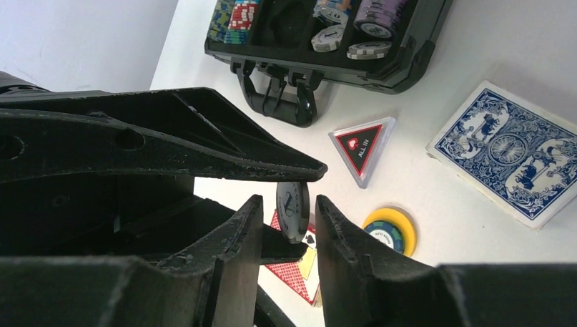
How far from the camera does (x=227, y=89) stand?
0.501 meters

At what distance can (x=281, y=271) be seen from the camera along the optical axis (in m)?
0.327

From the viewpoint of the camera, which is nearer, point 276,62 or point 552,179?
point 552,179

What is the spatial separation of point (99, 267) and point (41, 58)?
2.746 feet

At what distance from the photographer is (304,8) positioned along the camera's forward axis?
0.341 metres

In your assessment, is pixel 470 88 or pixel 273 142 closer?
pixel 273 142

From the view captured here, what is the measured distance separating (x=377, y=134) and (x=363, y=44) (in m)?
0.082

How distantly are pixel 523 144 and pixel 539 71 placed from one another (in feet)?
0.196

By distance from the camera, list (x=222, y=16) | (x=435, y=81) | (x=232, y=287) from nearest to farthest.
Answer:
(x=232, y=287) < (x=435, y=81) < (x=222, y=16)

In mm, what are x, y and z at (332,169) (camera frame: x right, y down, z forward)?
(46, 7, 326)

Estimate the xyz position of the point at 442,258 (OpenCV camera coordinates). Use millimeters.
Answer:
(121, 74, 238)

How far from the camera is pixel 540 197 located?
0.618 feet

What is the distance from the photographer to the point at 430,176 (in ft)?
0.837

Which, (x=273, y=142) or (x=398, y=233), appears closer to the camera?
(x=273, y=142)

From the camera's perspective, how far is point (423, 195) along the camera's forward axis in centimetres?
25.7

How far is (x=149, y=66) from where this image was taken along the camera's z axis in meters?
0.793

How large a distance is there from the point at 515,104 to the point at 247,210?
201 mm

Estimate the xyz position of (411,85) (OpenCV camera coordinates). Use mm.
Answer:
(106, -67, 263)

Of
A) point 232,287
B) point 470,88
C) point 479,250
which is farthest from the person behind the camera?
point 470,88

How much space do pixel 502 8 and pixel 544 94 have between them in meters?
0.079

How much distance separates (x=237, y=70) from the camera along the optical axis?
1.344ft

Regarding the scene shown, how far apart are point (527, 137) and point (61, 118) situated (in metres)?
0.250

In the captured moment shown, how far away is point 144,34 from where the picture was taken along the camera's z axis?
758 millimetres
